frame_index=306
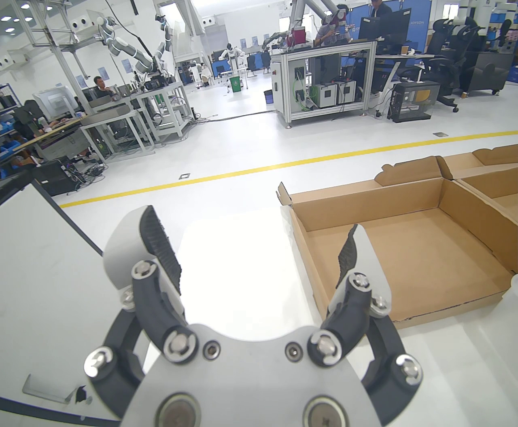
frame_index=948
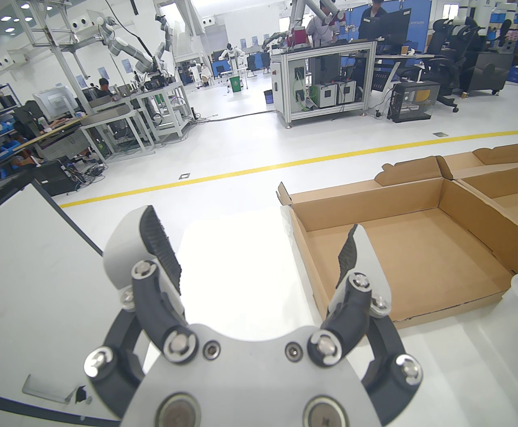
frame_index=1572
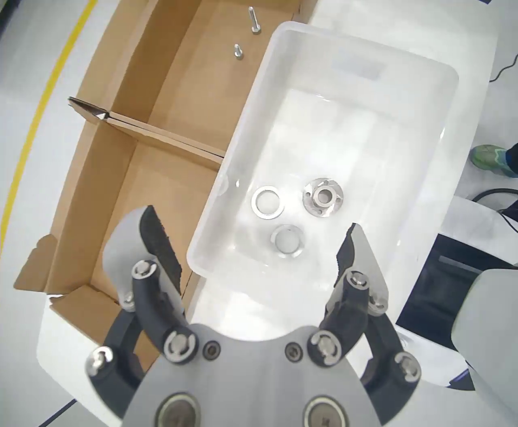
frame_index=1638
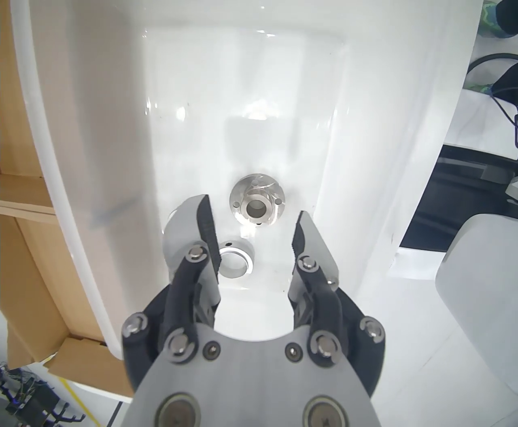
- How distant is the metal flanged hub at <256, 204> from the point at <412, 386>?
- 2.39 meters
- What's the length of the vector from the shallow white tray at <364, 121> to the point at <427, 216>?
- 0.59 meters
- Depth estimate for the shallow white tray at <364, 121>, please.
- 0.17 meters
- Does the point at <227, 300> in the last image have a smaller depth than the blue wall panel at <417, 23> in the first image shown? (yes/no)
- yes
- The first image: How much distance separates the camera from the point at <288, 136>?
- 2.63 meters
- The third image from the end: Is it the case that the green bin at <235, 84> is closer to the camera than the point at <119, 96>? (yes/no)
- no
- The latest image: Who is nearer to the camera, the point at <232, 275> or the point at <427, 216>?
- the point at <232, 275>
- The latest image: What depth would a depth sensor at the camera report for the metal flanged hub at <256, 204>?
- 0.19 meters
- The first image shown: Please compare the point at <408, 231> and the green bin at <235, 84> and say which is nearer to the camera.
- the point at <408, 231>
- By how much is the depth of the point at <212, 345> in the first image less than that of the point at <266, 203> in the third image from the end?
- 1.61 meters
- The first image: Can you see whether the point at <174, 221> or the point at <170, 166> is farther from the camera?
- the point at <170, 166>
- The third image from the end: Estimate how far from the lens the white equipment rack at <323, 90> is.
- 2.59 meters
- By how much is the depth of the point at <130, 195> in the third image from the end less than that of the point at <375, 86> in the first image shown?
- 0.47 meters
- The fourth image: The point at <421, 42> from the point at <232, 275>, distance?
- 0.28 meters
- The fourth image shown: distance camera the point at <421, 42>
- 0.14 meters
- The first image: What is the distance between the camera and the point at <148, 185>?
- 2.32 meters
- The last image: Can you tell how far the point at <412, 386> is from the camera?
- 1.48 meters
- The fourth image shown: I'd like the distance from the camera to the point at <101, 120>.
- 0.13 meters
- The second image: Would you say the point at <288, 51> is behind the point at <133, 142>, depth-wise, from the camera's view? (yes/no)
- no
